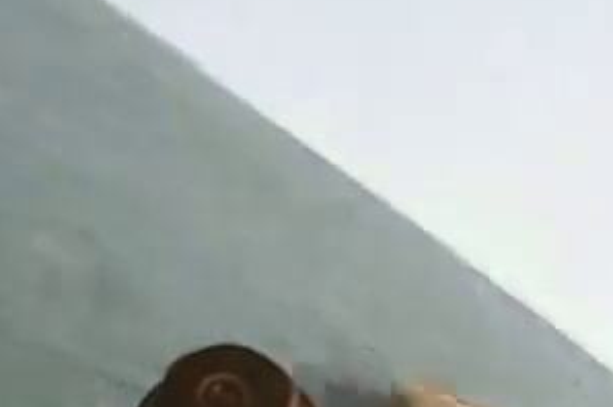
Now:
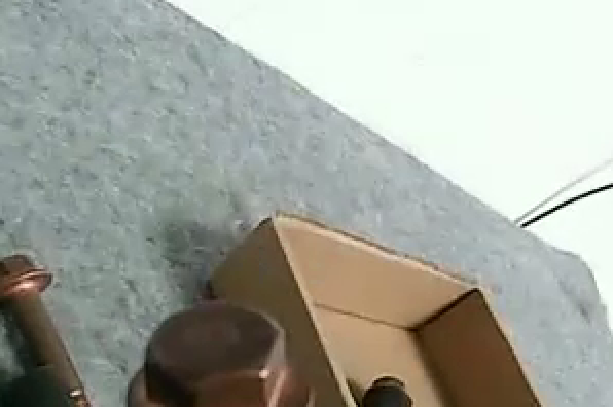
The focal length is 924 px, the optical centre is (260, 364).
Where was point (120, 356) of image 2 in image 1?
out of view
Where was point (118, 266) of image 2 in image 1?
out of view
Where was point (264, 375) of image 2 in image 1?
moved
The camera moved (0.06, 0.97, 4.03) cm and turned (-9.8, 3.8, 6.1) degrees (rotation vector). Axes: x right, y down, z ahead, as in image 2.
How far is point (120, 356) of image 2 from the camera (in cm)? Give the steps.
In image 1: out of view, so can't triangulate
Depth: about 27.7 cm
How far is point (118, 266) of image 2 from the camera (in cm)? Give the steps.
In image 1: out of view, so can't triangulate
Depth: about 29.5 cm
